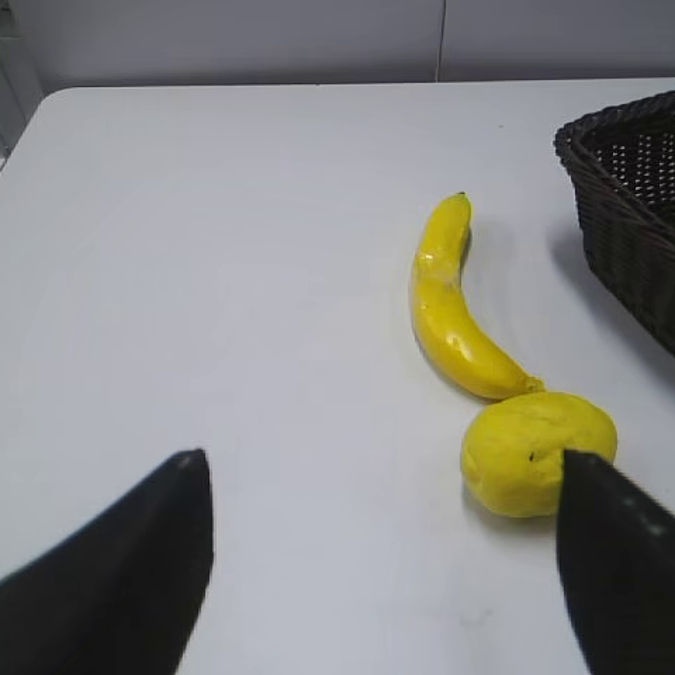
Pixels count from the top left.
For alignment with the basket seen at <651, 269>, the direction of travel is right.
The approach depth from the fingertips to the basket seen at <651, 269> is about 29.7cm.
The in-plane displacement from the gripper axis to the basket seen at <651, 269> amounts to 16.2cm to the right and 4.5cm down.
